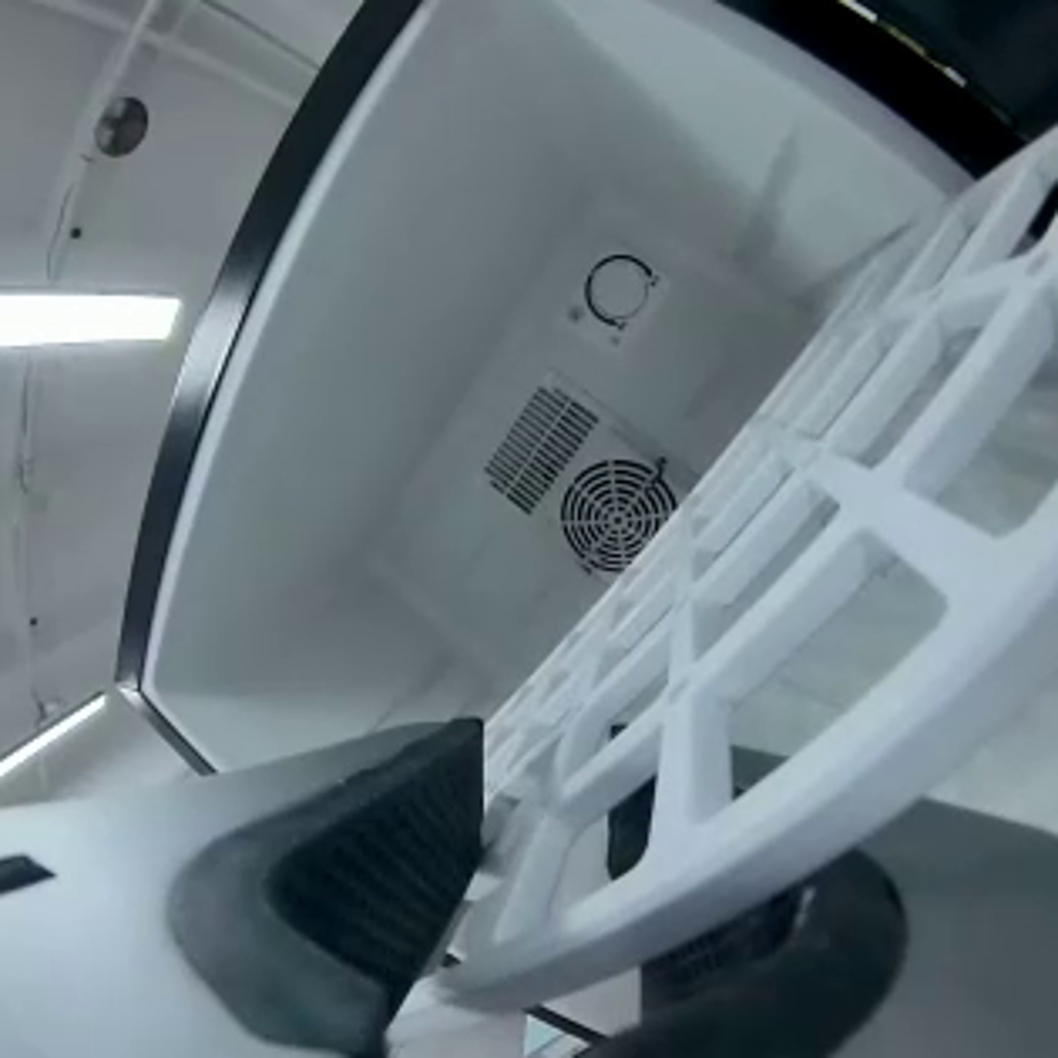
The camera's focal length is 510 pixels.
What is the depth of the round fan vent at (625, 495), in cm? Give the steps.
Physical size ≈ 8.4 cm
Opposite edges: (571, 550), (657, 464)
Apparent size = √((657 − 571)² + (550 − 464)²) = 122 px
Depth = focal length × physical size ÷ apparent size = 510 × 8.4 ÷ 122 = 35.1 cm
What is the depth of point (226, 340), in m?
0.155
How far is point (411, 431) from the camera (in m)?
0.318
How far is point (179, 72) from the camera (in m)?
1.461
